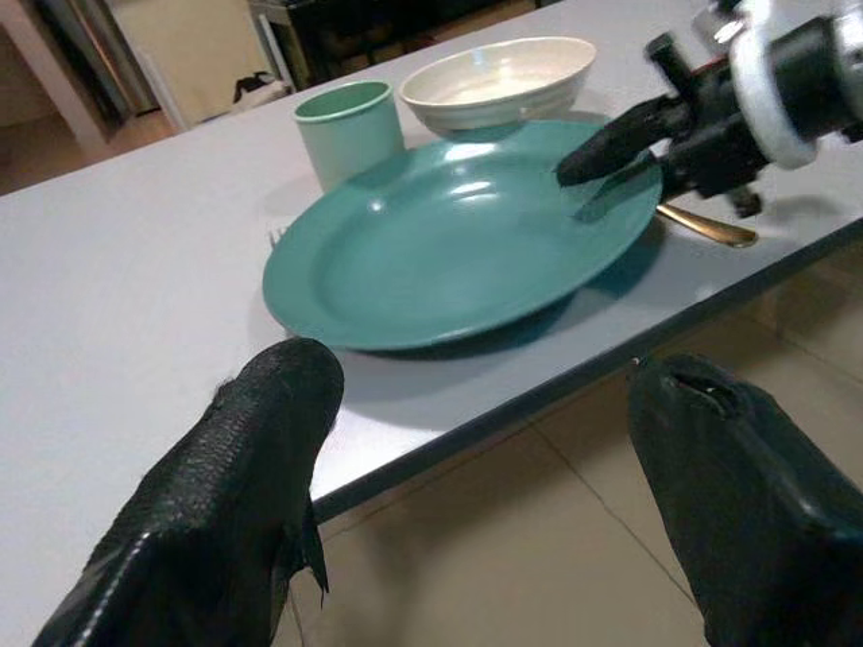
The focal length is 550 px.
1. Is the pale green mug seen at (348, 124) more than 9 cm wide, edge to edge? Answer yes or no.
no
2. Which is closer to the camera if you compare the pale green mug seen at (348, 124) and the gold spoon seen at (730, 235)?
gold spoon
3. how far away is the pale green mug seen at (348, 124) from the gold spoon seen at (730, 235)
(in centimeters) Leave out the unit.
24.8
